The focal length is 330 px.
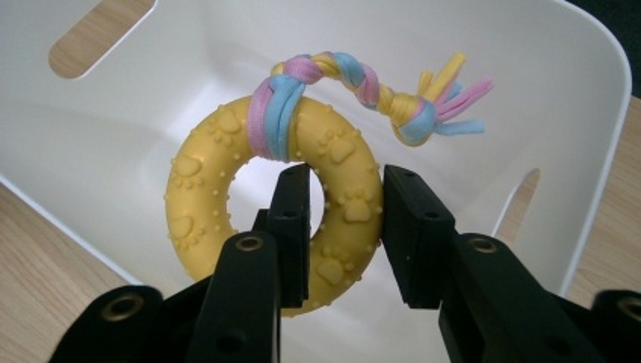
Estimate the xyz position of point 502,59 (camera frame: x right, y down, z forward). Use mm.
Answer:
(97, -64, 173)

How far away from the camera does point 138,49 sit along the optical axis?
0.725 ft

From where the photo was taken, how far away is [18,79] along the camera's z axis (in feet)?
0.555

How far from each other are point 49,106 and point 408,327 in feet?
0.872

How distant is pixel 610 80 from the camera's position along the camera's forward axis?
0.422ft

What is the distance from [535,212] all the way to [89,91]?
0.840 ft

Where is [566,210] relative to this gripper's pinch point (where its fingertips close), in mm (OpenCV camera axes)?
(82, 4, 8)

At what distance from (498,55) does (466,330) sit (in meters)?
0.158

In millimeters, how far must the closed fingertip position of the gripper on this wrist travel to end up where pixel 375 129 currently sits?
172

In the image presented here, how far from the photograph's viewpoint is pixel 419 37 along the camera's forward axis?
0.632 feet

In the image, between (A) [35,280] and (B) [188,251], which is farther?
(A) [35,280]

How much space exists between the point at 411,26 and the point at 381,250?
0.154m

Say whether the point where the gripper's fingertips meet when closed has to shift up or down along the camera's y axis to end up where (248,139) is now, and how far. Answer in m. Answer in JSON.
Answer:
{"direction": "up", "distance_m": 0.019}

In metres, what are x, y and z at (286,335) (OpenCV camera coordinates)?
(-0.024, 0.108, 0.230)

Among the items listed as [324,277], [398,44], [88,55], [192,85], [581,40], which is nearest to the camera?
[324,277]

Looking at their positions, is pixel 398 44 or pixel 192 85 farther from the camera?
pixel 192 85

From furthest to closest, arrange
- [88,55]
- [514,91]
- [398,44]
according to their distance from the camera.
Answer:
[88,55] > [398,44] > [514,91]

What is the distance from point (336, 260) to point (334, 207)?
1.5 centimetres

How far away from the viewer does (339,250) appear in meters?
0.093

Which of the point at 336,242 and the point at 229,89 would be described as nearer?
the point at 336,242

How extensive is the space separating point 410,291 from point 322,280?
2.6 cm

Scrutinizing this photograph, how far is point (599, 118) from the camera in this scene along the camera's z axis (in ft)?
0.418

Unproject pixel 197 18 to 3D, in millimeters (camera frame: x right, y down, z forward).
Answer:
(-94, -125, 251)

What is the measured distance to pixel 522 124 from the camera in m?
0.187

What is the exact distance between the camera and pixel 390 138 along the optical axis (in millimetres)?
270

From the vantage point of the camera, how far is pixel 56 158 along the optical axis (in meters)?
0.182

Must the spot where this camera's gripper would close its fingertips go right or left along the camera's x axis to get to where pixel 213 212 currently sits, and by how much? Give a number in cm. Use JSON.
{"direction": "left", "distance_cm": 4.0}
